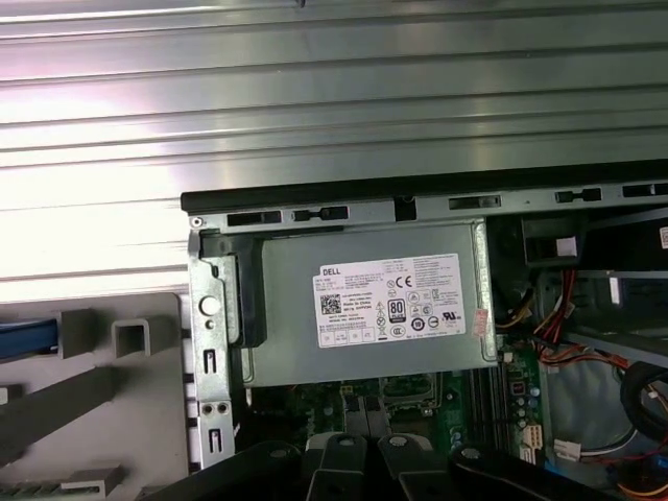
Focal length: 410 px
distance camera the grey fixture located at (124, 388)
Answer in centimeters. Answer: around 36.2 cm
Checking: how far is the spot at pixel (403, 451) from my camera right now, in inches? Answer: around 4.4 in
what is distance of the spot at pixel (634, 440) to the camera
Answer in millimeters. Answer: around 359 mm
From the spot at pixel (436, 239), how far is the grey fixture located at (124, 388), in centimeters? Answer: around 30.7 cm
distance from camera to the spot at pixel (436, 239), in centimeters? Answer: around 21.8 cm
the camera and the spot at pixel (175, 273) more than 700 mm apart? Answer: no
